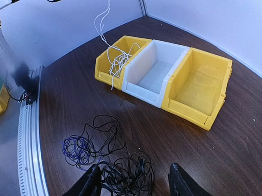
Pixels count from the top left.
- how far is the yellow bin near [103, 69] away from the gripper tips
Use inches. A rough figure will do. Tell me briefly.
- 15 inches.
